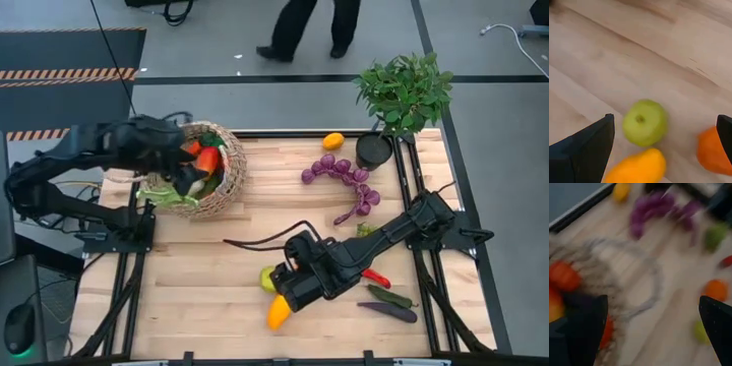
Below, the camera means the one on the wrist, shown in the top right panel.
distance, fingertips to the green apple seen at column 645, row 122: 14 centimetres
